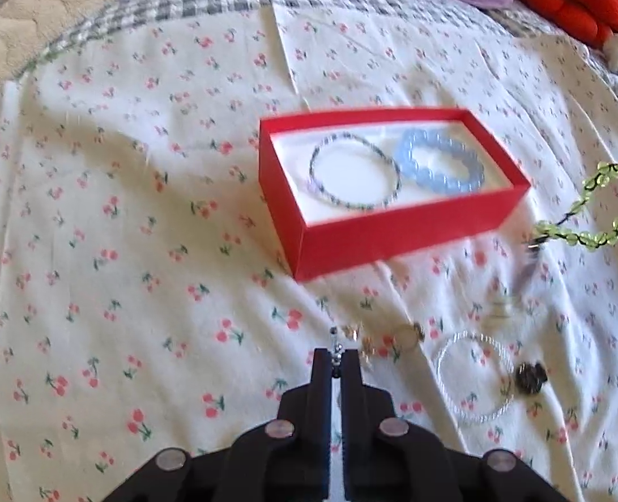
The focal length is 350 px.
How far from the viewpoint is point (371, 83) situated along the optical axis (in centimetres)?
32.5

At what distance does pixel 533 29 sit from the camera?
19.93 inches

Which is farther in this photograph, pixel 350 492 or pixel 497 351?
pixel 497 351

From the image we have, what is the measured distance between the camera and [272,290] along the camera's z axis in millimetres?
205

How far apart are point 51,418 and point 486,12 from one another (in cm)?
94.8

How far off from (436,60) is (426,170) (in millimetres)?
246

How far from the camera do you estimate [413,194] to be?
218mm

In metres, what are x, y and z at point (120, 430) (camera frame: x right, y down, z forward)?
(-0.108, 0.097, 0.155)

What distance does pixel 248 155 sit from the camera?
267 mm

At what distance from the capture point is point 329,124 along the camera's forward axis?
23.2 cm

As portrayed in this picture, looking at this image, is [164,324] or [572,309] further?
[572,309]

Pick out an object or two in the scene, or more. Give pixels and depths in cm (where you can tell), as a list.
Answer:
- dark charm (529, 377): 18.9 cm
- red box (406, 239): 21.7 cm
- blue bead bracelet (440, 161)
- green bead necklace (596, 211)
- thin beaded bracelet (355, 173)
- clear bead bracelet (471, 384)

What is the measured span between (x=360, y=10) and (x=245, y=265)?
0.385 metres

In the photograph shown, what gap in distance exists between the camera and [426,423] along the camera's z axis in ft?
0.582

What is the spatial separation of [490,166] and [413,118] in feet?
0.238

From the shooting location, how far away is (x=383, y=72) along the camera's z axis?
0.348 metres

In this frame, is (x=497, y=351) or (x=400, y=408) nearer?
(x=400, y=408)

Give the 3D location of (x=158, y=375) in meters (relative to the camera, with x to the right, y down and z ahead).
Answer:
(-0.085, 0.068, 0.173)
